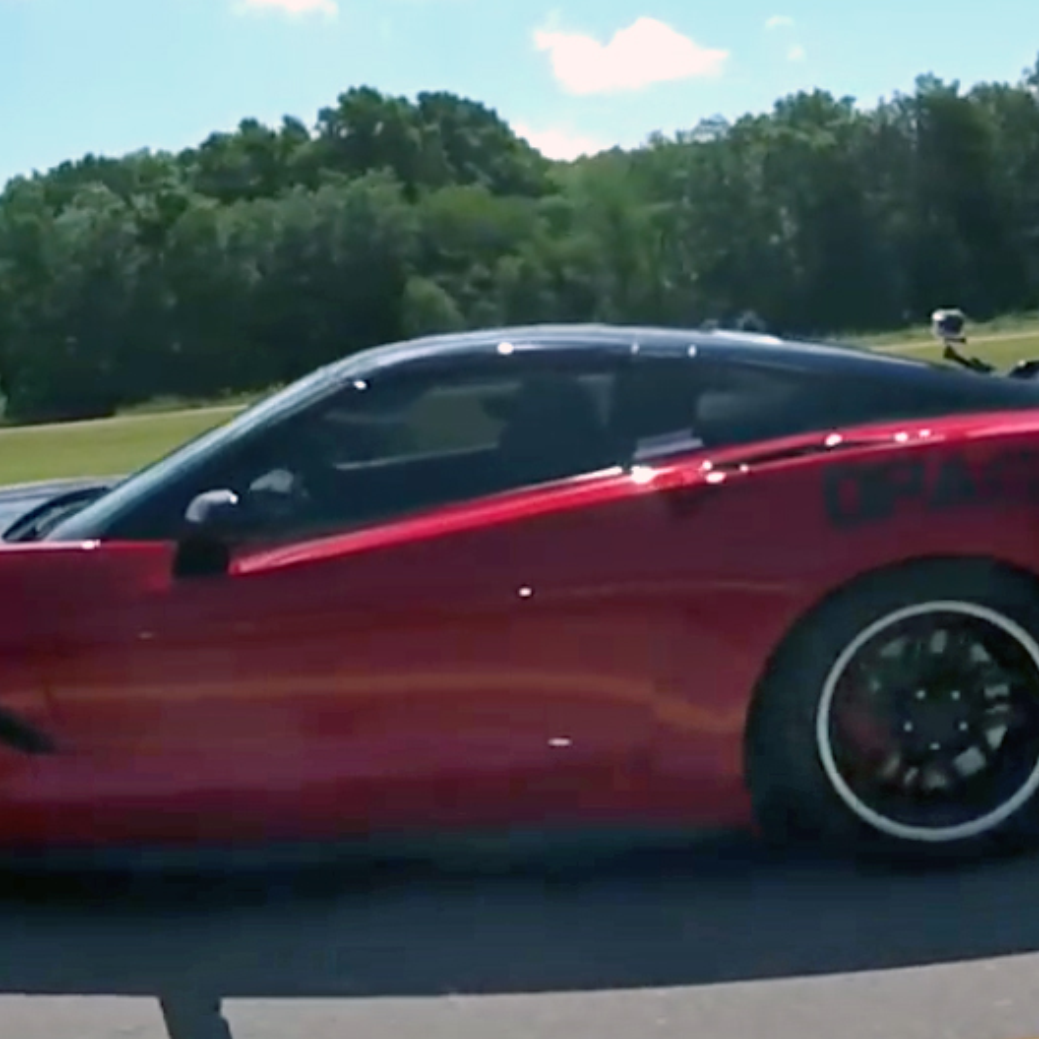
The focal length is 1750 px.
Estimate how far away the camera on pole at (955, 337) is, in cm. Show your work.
Edges: (944, 307), (979, 371)
Physical span ≈ 22.5 cm
Span in the image = √((979 - 944)² + (371 - 307)²) = 73 px
Distance = focal length × physical span / span in the image = 1750 × 22.5 / 73 = 539.4 cm
